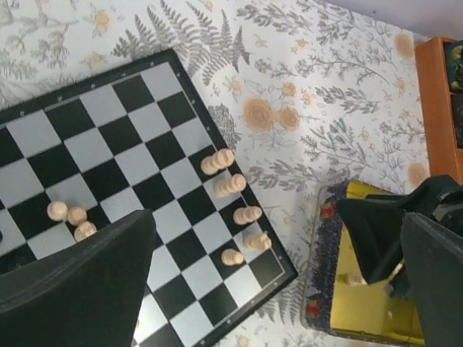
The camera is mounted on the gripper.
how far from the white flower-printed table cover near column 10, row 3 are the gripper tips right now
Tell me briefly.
approx 0.394 m
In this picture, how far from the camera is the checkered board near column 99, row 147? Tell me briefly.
0.400 m or so.
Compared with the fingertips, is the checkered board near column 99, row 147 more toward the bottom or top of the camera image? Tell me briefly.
The checkered board near column 99, row 147 is closer to the top edge than the fingertips.
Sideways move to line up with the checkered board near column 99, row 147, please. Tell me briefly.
Probably 0.170 m to the left.
